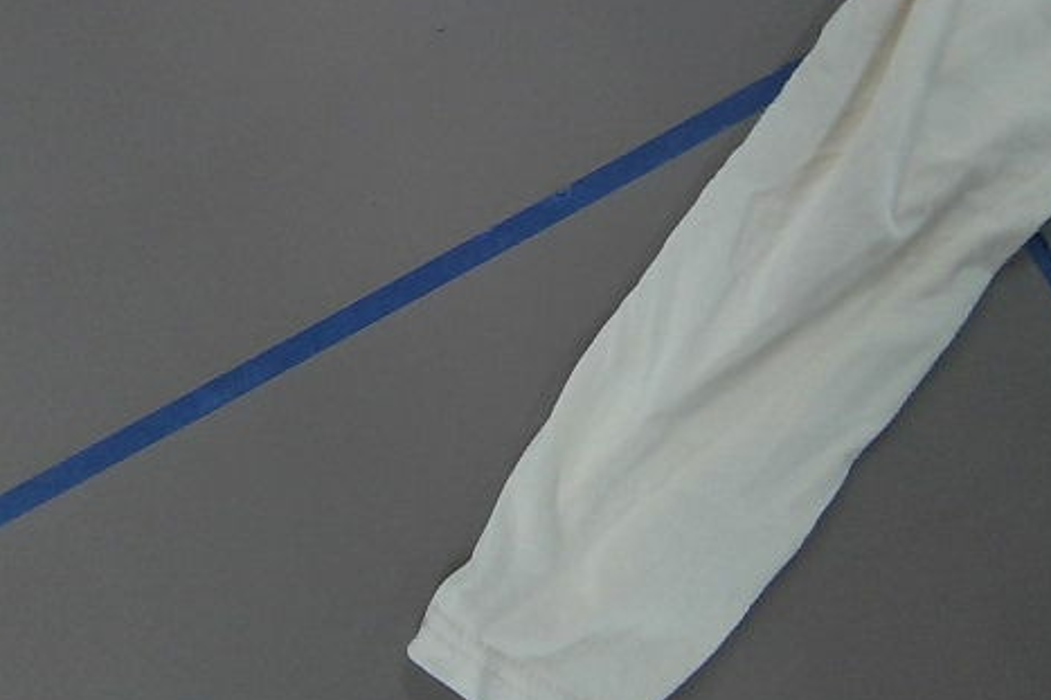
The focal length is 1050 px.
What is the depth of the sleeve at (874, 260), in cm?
35.5
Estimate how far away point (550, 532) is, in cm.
35.4
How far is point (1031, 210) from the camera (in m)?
0.36
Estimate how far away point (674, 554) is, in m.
0.35
